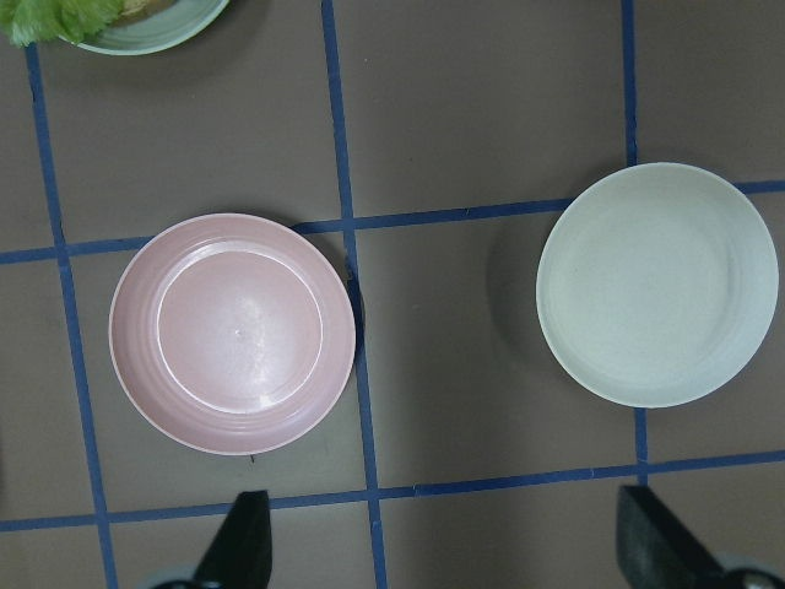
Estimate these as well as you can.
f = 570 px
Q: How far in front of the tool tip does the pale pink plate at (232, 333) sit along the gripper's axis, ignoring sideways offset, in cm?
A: Around 33.1 cm
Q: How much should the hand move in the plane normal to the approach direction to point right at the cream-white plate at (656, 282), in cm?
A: Right by 21.0 cm and up by 3.4 cm
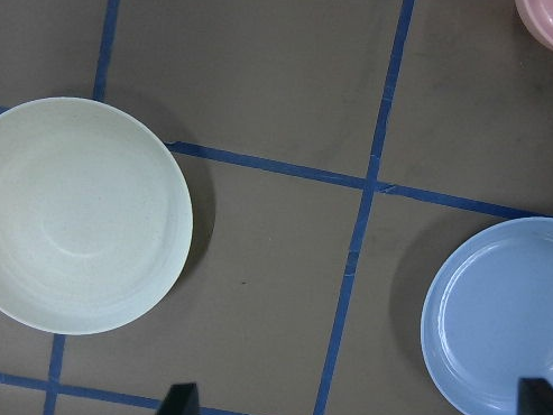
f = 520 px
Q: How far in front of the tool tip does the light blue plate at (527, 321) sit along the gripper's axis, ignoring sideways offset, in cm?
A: Around 32.4 cm
